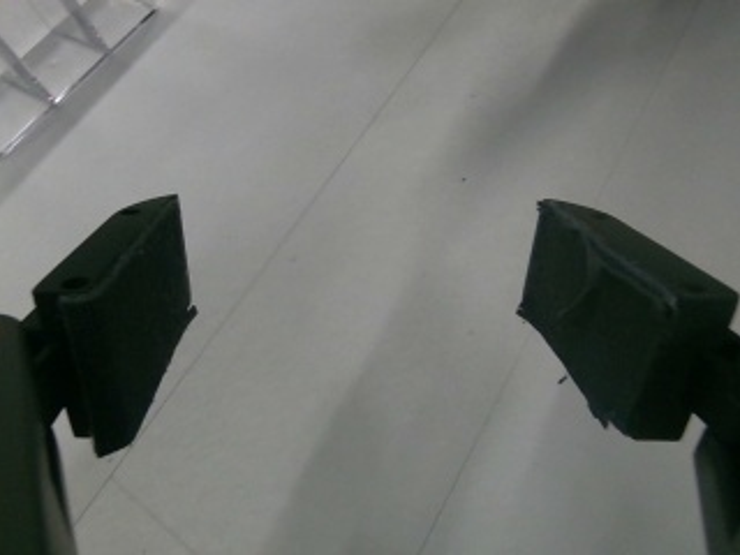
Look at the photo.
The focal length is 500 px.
Which has more distance from the camera: pixel 391,195 or pixel 304,52? Answer: Pixel 304,52.
Which has more distance from the camera: pixel 509,398 or pixel 704,375? Answer: Pixel 509,398.
Which has more distance from the camera: pixel 324,336 or pixel 447,24? Answer: Pixel 447,24.
Distance of pixel 475,202 from the lens? Answer: 185 mm.
Kindly provide the distance between pixel 509,398 and pixel 704,375. Answer: 76 mm.
Report the point-to-point distance between pixel 475,202 and pixel 447,24. Answer: 99 mm.
Straight-line distance, pixel 391,195 to pixel 324,336? Answer: 61 mm.
